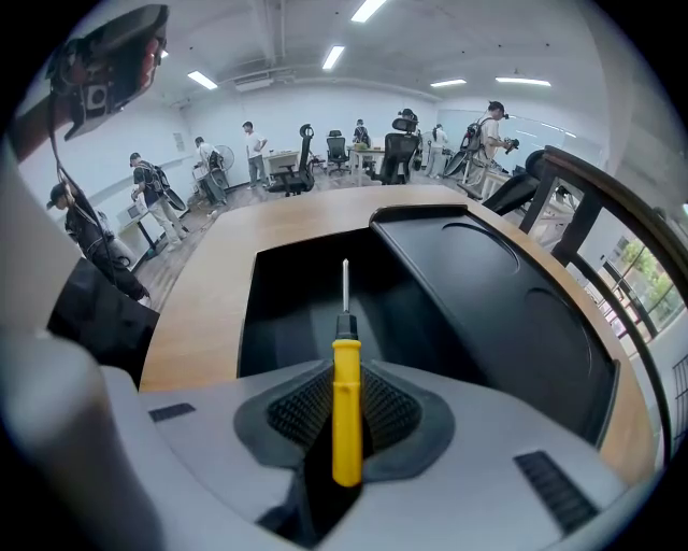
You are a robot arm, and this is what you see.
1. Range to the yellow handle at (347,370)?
about 0.104 metres
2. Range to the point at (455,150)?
about 3.321 metres
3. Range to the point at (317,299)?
about 0.180 metres
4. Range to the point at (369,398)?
about 0.083 metres
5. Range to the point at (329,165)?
about 4.228 metres
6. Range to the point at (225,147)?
about 2.962 metres
